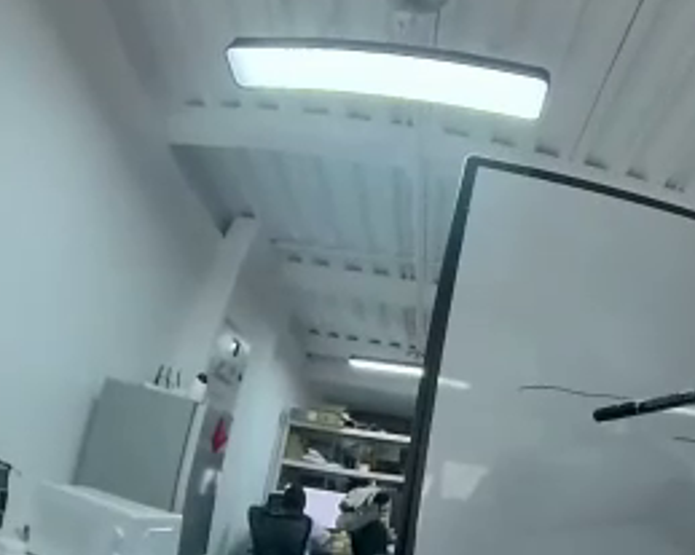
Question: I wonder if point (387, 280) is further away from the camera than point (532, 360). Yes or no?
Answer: yes

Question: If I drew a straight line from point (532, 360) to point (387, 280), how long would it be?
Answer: 9.8 ft

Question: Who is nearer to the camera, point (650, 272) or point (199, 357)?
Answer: point (650, 272)

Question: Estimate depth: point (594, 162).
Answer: 6.0 ft

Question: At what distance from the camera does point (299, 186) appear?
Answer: 9.4 ft

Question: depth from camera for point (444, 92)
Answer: 4.6 ft

